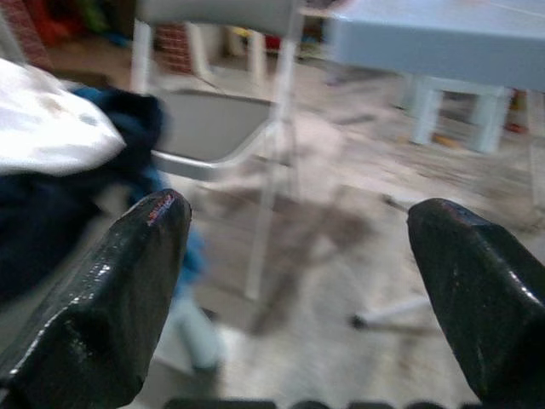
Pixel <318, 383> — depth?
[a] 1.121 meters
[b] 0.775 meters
b
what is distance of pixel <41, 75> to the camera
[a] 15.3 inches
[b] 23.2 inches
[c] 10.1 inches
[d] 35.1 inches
a
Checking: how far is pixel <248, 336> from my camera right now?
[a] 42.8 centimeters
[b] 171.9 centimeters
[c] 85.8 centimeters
c
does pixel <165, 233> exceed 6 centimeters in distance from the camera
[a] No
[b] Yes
b
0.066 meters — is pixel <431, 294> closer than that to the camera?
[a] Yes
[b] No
b
